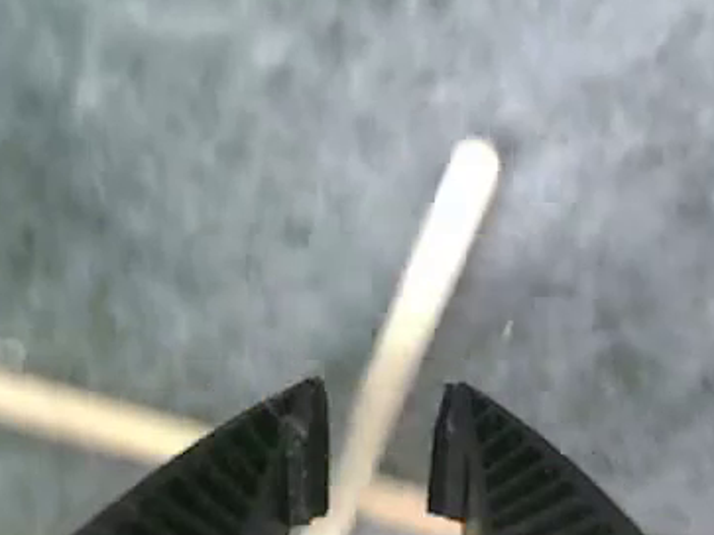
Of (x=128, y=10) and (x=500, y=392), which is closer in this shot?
(x=128, y=10)

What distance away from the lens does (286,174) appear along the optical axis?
0.378 ft

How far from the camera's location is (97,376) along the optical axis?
0.130m

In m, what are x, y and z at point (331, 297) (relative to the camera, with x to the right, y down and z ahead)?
(-0.004, 0.004, 0.123)

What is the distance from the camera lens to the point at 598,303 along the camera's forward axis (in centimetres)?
12.1

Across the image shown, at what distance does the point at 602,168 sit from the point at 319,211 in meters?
0.037

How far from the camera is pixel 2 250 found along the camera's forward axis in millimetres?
122

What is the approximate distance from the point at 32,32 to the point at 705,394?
102mm

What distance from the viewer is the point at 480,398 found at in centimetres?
12.5

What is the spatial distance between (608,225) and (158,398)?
69 mm

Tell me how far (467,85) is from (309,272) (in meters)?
0.033

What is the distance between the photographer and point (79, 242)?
0.121m

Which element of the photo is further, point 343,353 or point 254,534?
point 343,353

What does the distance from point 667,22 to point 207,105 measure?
0.186 feet

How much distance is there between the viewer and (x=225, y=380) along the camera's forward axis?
0.129 meters

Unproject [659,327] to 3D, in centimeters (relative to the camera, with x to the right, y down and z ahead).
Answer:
(4.2, 0.8, 12.2)

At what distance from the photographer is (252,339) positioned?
126mm

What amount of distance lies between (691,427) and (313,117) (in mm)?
72

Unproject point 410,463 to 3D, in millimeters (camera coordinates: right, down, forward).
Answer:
(8, 30, 135)

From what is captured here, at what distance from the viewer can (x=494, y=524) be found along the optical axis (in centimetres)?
10.0
